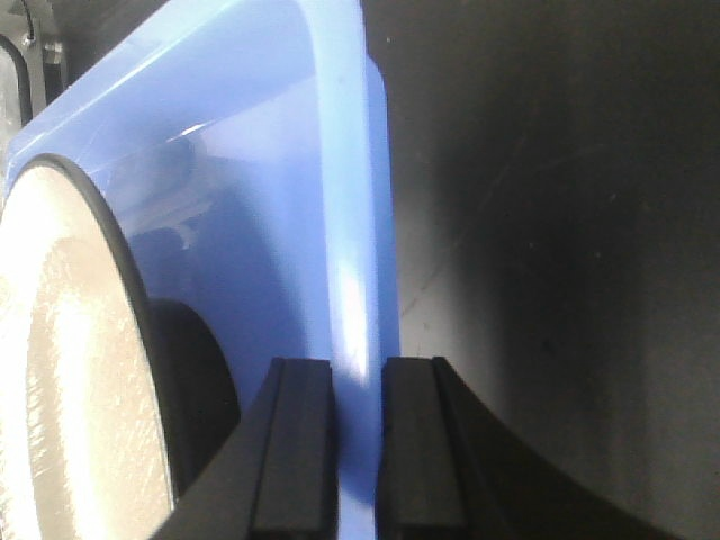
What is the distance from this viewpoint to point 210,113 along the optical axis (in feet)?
0.61

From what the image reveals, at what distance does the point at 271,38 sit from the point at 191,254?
0.356 ft

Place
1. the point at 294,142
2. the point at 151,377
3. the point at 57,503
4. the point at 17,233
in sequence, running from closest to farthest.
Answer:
1. the point at 151,377
2. the point at 294,142
3. the point at 17,233
4. the point at 57,503

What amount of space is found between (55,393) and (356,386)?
22.2cm

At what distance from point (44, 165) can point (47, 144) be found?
3.12 inches

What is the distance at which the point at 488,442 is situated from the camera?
0.08 metres

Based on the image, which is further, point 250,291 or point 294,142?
point 250,291

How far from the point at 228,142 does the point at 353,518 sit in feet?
0.42

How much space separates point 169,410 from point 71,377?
0.535 ft

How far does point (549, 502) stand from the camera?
0.06m

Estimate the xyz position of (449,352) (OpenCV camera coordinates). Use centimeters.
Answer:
(4.4, 4.9, 27.3)

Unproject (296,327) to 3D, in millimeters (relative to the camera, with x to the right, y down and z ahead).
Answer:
(-20, 24, 175)

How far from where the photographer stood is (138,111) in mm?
196

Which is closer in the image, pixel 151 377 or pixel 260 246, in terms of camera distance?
pixel 151 377

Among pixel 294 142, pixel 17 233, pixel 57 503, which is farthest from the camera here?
pixel 57 503

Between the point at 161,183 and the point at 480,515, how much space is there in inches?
7.73

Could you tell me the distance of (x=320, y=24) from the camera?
0.11 meters

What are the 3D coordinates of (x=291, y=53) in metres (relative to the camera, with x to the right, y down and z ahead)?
(-0.017, -0.051, 0.142)

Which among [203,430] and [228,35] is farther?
[203,430]

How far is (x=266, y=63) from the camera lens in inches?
5.95

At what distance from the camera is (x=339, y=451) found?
99 millimetres

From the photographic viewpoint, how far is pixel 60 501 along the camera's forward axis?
262mm

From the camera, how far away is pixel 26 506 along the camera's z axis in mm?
269
